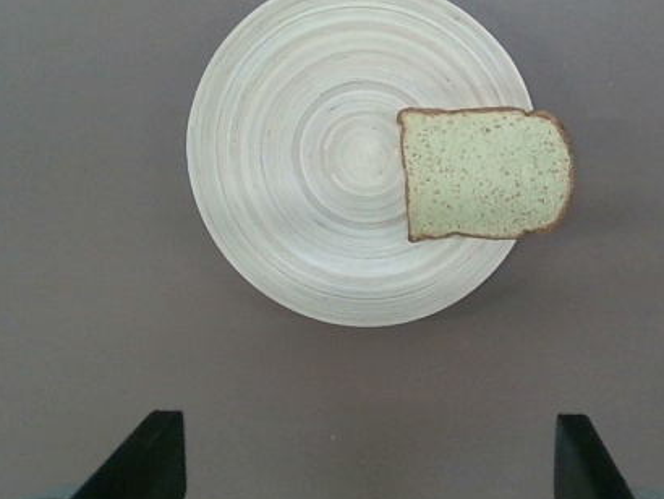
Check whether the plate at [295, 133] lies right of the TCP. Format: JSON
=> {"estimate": false}
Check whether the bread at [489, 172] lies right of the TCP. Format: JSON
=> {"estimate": true}
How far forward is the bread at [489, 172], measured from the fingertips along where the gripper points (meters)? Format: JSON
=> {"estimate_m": 0.360}
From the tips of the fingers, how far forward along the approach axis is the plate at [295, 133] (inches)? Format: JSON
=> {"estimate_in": 15.7}
